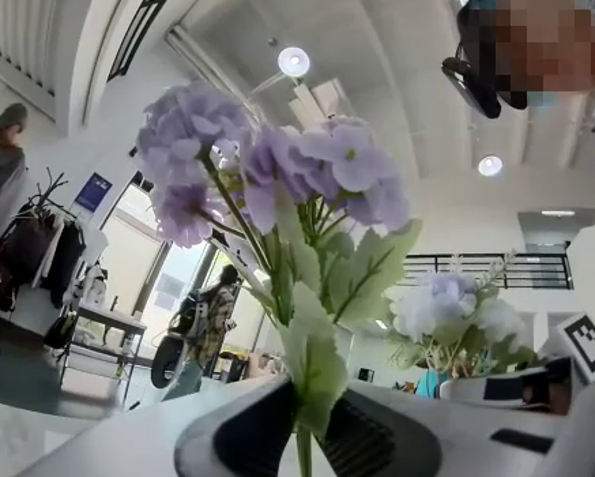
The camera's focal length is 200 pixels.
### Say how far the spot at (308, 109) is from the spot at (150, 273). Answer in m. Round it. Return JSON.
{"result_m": 4.1}

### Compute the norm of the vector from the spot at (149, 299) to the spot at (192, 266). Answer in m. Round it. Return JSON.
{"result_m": 0.9}

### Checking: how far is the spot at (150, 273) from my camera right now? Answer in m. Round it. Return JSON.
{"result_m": 2.7}

